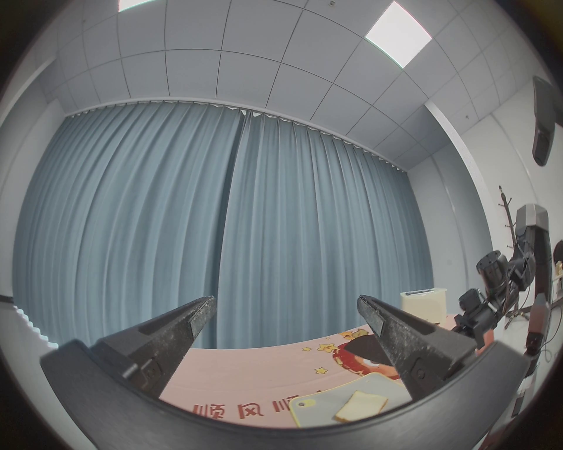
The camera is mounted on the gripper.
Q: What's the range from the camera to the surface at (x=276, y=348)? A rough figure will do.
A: I'd say 49 cm.
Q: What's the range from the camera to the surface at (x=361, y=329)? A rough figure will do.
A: I'd say 61 cm.
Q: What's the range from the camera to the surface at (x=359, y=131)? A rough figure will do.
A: I'd say 185 cm.
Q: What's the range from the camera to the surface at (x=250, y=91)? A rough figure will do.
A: I'd say 136 cm.
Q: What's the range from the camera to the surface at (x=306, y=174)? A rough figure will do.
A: I'd say 152 cm.
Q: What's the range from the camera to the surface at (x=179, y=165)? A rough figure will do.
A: I'd say 108 cm.
